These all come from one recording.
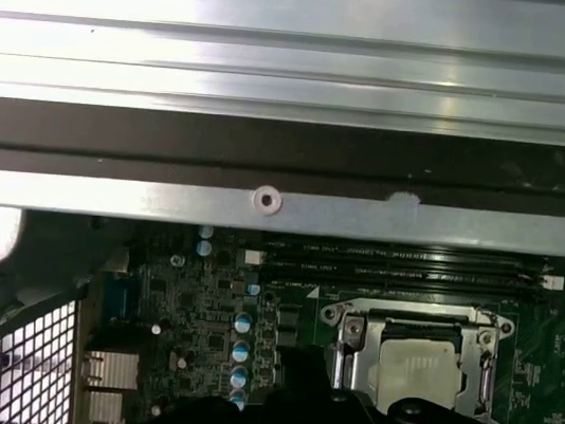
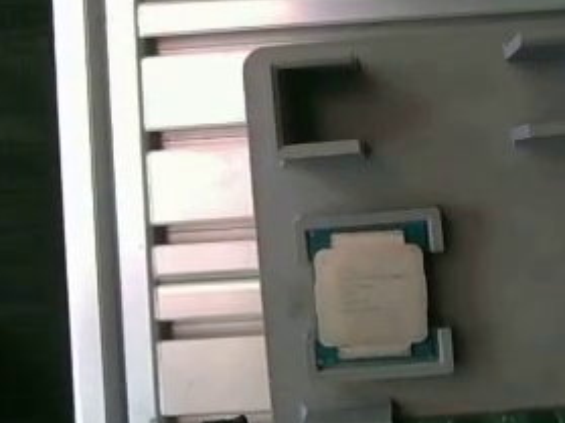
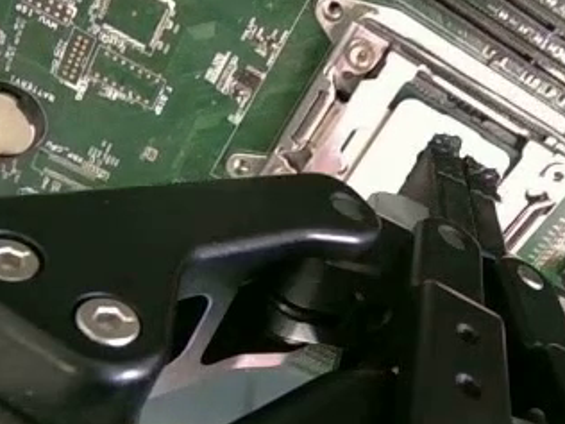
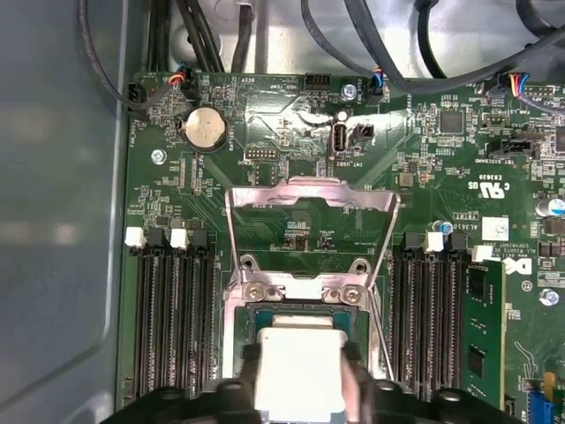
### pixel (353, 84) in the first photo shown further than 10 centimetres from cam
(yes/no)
Yes.

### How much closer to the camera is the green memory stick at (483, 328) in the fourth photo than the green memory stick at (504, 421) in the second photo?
17.1 centimetres.

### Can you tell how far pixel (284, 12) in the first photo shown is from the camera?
23.9 centimetres.

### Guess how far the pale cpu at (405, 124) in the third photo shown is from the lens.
20.1 centimetres.

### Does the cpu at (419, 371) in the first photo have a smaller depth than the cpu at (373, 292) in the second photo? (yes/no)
Yes.

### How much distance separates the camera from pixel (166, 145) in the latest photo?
17.6 centimetres.

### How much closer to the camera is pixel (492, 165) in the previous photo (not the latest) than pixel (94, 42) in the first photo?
3.6 centimetres.

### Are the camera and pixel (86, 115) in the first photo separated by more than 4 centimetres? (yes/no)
Yes.

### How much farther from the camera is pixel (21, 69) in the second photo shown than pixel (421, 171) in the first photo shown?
115.7 centimetres.

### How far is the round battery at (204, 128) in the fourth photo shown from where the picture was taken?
17.0 centimetres.

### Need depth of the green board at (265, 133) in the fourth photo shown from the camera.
17.6 centimetres.

